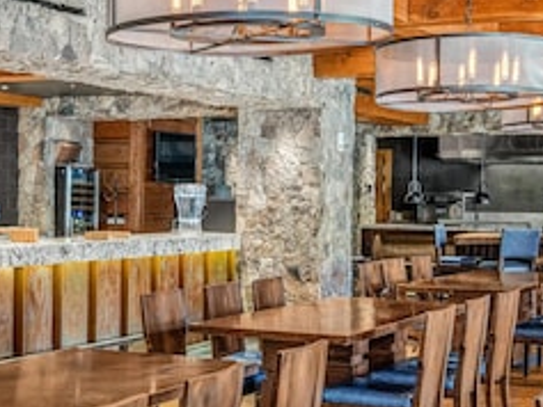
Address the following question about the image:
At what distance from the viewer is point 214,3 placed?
350cm

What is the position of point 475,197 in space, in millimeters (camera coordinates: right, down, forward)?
(2609, -64, 15849)

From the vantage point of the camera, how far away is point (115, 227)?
15.2m

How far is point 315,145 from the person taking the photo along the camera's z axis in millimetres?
11366

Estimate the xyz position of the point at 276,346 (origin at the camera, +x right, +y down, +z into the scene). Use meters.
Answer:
(0.02, 0.73, 6.08)

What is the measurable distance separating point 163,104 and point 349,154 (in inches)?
88.2

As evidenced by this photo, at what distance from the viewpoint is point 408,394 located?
223 inches

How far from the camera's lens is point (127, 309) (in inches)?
397

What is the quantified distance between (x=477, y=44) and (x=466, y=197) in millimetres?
10521

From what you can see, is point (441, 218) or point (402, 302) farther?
point (441, 218)

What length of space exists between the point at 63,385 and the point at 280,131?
7556 millimetres

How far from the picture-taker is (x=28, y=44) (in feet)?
23.0

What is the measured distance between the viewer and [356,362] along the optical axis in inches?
252

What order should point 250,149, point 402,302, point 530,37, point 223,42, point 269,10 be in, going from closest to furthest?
point 269,10 → point 223,42 → point 530,37 → point 402,302 → point 250,149

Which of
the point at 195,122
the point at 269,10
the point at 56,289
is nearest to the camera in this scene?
the point at 269,10

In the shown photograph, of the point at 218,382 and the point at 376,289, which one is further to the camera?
the point at 376,289

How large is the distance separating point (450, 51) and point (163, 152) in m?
9.99

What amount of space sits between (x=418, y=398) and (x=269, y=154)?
20.2ft

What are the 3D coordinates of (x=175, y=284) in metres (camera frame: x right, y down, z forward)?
(-0.87, 0.73, 10.68)

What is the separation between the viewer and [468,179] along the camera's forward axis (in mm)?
17451

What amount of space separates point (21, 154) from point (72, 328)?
5473 millimetres

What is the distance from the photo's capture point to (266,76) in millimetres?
10347
